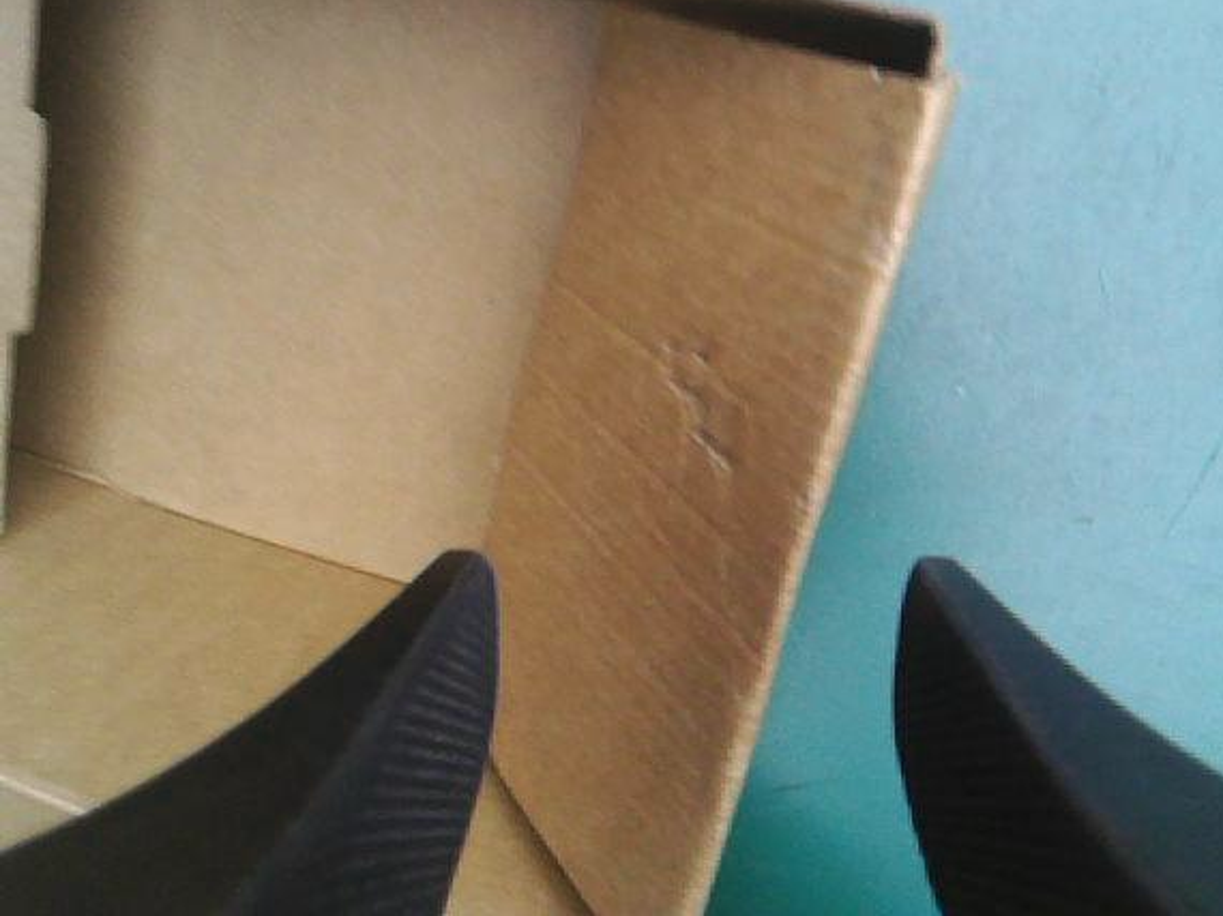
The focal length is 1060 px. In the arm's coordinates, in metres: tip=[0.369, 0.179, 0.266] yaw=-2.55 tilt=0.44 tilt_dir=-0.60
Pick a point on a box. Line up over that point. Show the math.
Box: pixel (475, 224)
Spot straight below the gripper: (792, 495)
Gap right in the image: about -0.090 m
Gap up in the image: about 0.075 m
Image right, in the arm's axes = (cos(yaw), sin(yaw)) = (cos(-2.55), sin(-2.55)) = (-0.830, -0.558)
Image up, in the arm's axes = (-sin(yaw), cos(yaw)) = (0.558, -0.830)
Move = gap right * image right + gap up * image up = -0.090 * (-0.830, -0.558) + 0.075 * (0.558, -0.830) = (0.117, -0.012) m
New position = tip + move = (0.369, 0.179) + (0.117, -0.012) = (0.486, 0.167) m
Distance to move = sqrt(0.117^2 + (-0.012)^2) = 0.118 m
Lined up already (within 0.02 m)? 0.118 >= 0.02, so no
